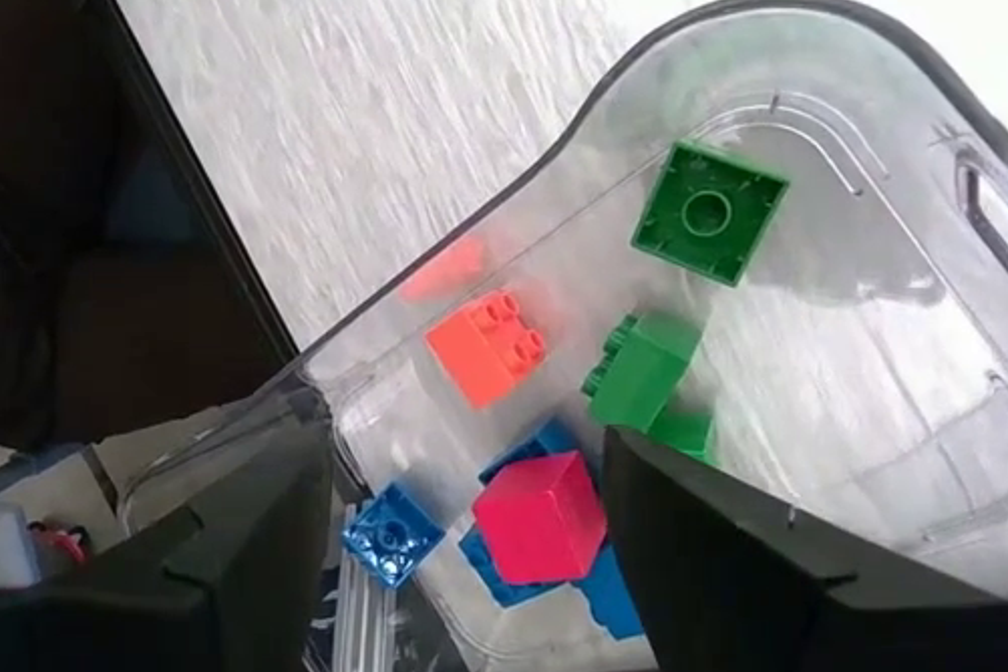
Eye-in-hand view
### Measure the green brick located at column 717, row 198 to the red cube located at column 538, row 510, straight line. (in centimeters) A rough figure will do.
I get 11 cm.

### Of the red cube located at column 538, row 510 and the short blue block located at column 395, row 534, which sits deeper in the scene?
That would be the short blue block.

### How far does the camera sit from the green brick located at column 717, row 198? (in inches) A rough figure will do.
About 7 in.

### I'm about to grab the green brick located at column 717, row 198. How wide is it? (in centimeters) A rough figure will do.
Something like 3 cm.

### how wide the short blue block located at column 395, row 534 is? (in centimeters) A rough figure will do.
About 3 cm, judging by the image.

